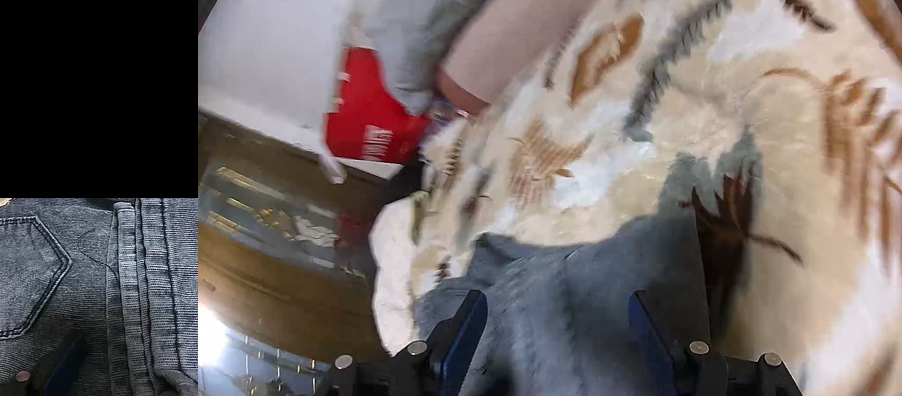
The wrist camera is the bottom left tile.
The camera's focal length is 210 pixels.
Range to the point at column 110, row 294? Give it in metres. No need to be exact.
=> Roughly 0.12 metres
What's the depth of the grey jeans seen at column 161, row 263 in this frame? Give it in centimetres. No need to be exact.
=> Roughly 11 centimetres
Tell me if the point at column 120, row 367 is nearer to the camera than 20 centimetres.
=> Yes
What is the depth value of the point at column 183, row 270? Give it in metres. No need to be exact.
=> Roughly 0.11 metres
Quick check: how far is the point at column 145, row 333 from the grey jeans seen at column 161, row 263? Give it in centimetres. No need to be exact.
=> Roughly 4 centimetres
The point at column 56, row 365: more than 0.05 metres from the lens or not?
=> Yes
